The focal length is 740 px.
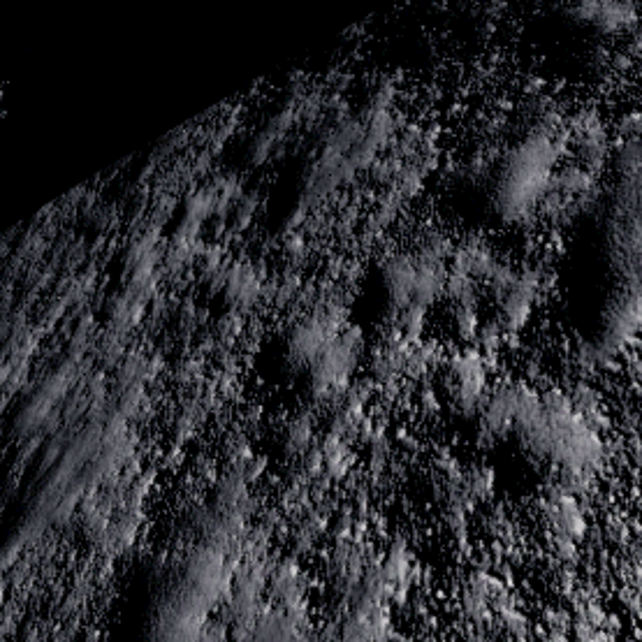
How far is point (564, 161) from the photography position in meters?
5.66

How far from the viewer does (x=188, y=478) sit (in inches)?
243

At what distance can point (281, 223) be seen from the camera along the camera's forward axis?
25.6 feet

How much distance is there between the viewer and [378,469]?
4870 mm

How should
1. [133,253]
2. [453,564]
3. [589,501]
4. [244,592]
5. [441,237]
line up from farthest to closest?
1. [133,253]
2. [441,237]
3. [244,592]
4. [453,564]
5. [589,501]

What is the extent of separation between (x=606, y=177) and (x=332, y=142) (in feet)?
12.1

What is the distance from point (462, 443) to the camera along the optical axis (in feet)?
14.8

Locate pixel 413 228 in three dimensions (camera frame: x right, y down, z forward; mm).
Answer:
(826, -785, 6370)

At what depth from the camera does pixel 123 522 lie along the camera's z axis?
249 inches

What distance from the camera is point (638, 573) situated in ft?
10.7

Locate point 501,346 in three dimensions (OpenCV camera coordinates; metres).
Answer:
(1.22, 0.18, 4.82)

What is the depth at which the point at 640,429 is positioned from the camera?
12.2 feet

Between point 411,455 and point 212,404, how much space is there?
95.5 inches

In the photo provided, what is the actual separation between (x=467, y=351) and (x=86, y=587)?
3.58 metres

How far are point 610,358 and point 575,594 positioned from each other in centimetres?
142

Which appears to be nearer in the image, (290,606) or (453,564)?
(453,564)

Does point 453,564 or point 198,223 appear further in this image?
point 198,223

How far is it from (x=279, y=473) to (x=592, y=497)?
8.28 ft

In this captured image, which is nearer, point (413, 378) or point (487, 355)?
point (487, 355)

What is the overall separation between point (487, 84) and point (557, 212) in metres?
2.26

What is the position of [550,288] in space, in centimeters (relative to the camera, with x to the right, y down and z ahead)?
(156, -21, 486)

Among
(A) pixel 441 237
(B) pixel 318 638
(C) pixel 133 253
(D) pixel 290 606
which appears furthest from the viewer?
(C) pixel 133 253

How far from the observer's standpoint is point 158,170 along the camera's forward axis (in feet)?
35.9
